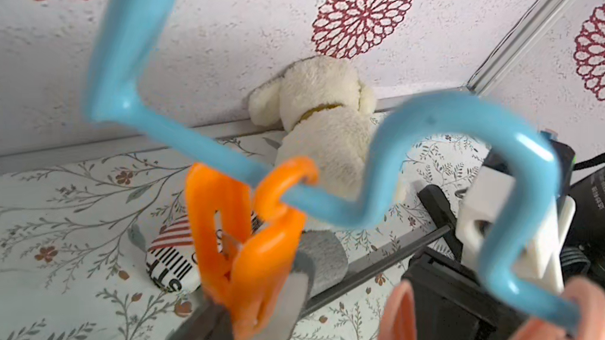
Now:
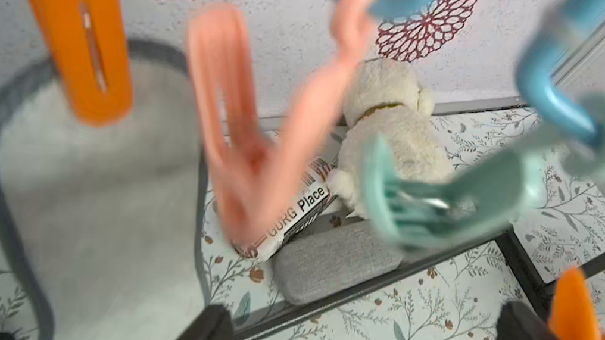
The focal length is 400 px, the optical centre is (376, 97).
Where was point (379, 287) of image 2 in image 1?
[324, 303]
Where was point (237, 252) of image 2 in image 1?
[158, 286]
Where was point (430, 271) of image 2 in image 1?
[378, 278]
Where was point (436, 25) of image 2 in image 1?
[375, 19]
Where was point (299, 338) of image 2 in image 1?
out of view
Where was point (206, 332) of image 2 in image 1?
on the gripper
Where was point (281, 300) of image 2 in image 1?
hidden
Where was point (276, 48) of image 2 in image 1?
[196, 51]
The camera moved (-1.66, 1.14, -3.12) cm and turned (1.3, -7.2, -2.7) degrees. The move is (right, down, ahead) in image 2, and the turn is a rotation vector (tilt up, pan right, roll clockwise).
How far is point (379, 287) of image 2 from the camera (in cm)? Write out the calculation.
In image 1: (324, 303)
Lens distortion: small, but non-square pixels can throw off triangulation
Estimated depth ≈ 47.7 cm
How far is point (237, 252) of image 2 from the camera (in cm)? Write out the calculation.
In image 1: (158, 286)
Lens distortion: small, but non-square pixels can throw off triangulation
Estimated depth ≈ 43.1 cm
